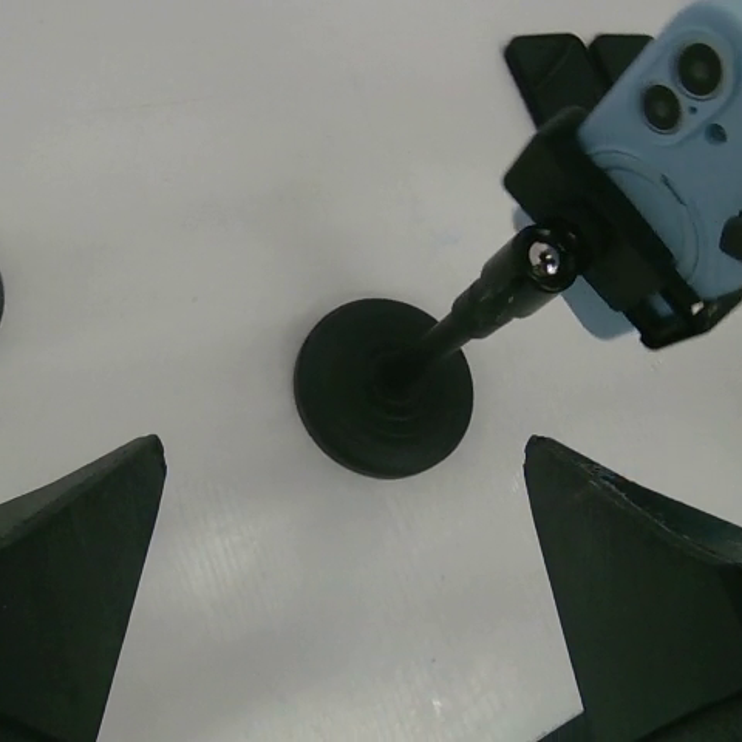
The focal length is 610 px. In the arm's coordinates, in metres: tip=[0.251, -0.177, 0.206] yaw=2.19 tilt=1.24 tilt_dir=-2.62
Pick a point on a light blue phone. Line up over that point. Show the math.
Light blue phone: pixel (694, 147)
Going straight down, the gripper lands at: (248, 529)
Gap right in the picture ~ 0.095 m
Gap up in the picture ~ 0.086 m
Picture right, in the arm's axes = (cos(yaw), sin(yaw)) = (cos(2.19), sin(2.19)) = (-0.580, 0.814)
Picture up, in the arm's axes = (-sin(yaw), cos(yaw)) = (-0.814, -0.580)
Move = gap right * picture right + gap up * picture up = 0.095 * (-0.580, 0.814) + 0.086 * (-0.814, -0.580) = (-0.125, 0.027) m
New position = tip + move = (0.251, -0.177) + (-0.125, 0.027) = (0.126, -0.150) m
Distance to move = sqrt((-0.125)**2 + 0.027**2) = 0.128 m
Lined up already (within 0.02 m)? 0.128 >= 0.02, so no
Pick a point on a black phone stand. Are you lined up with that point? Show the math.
Black phone stand: pixel (384, 387)
Going straight down, the gripper lands at: (248, 529)
Gap right in the picture ~ 0.074 m
Gap up in the picture ~ 0.083 m
Picture right, in the arm's axes = (cos(yaw), sin(yaw)) = (cos(2.19), sin(2.19)) = (-0.580, 0.814)
Picture up, in the arm's axes = (-sin(yaw), cos(yaw)) = (-0.814, -0.580)
Move = gap right * picture right + gap up * picture up = 0.074 * (-0.580, 0.814) + 0.083 * (-0.814, -0.580) = (-0.110, 0.012) m
New position = tip + move = (0.251, -0.177) + (-0.110, 0.012) = (0.141, -0.165) m
Distance to move = sqrt((-0.110)**2 + 0.012**2) = 0.111 m
Lined up (within 0.02 m)? 0.111 >= 0.02, so no
